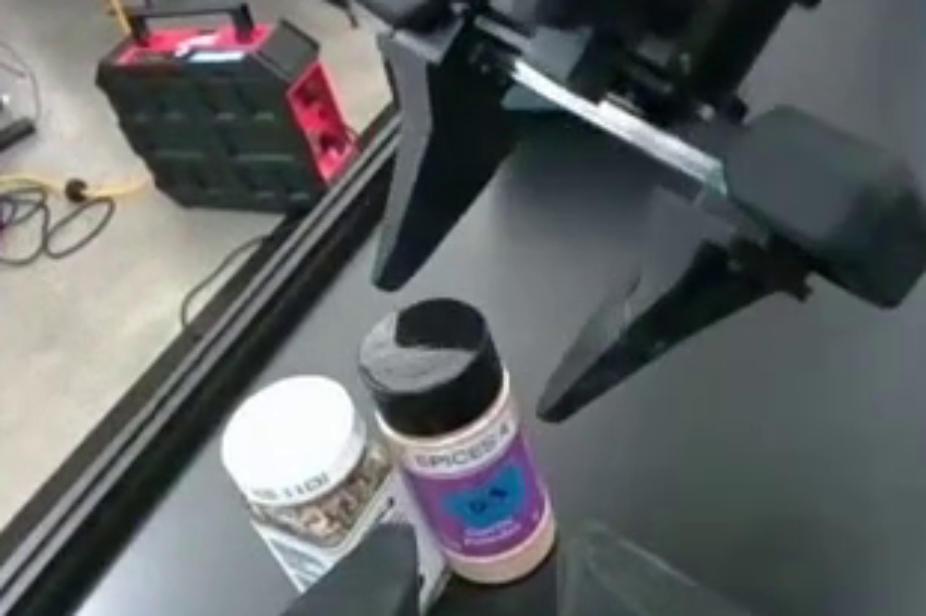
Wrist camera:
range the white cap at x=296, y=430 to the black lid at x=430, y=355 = 0.05 meters
